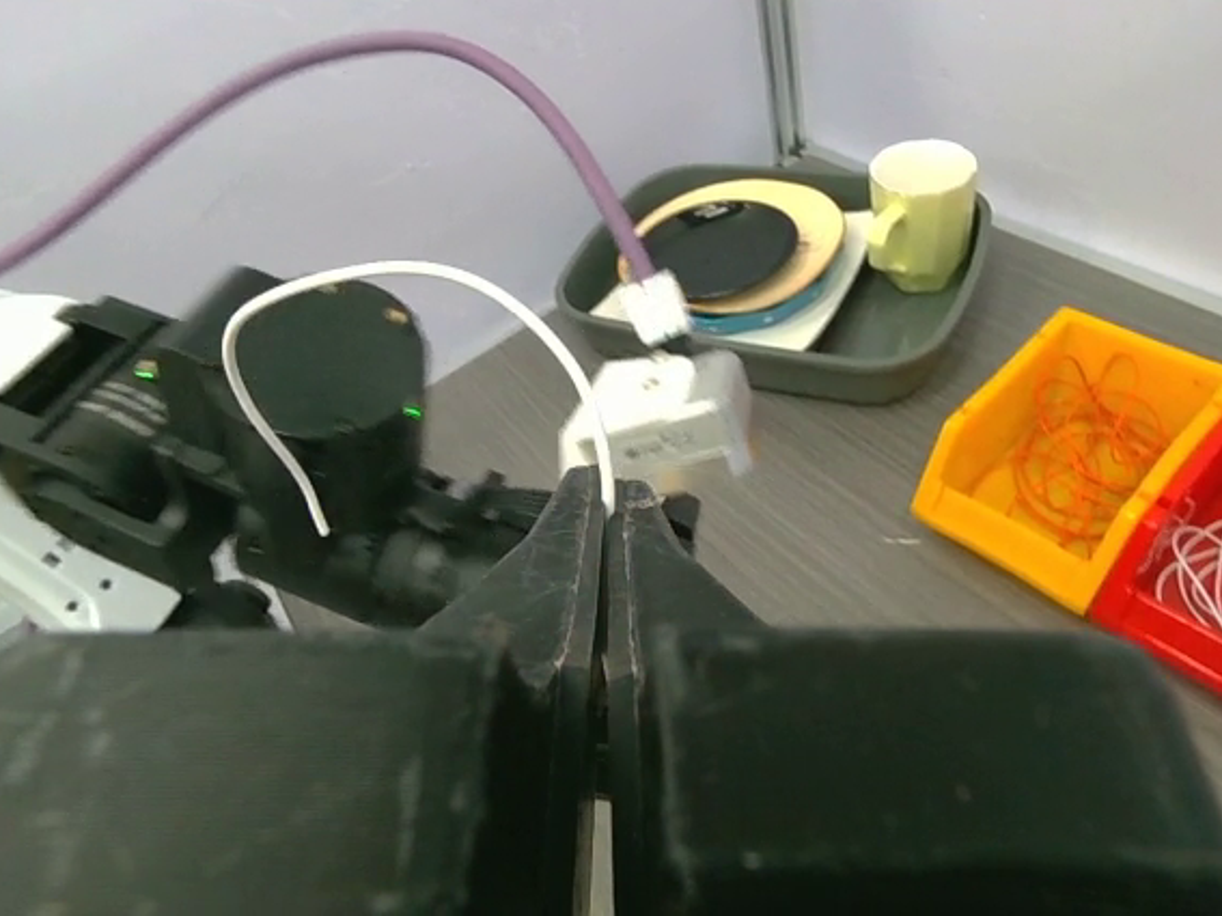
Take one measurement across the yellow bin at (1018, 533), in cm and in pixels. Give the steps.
True span ~ 12.2 cm
Edges: (989, 379), (1157, 499)
Apparent span = sqrt((1157 - 989)**2 + (499 - 379)**2) = 206 px
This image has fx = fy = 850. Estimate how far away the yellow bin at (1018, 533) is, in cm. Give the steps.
Distance from the camera = focal length * true span / apparent span = 850 * 12.2 / 206 = 50.3 cm
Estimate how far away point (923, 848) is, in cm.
2.9
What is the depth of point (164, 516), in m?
0.266
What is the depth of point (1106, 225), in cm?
73.8
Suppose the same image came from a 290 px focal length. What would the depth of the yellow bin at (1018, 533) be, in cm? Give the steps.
Distance from the camera = focal length * true span / apparent span = 290 * 12.2 / 206 = 17.2 cm
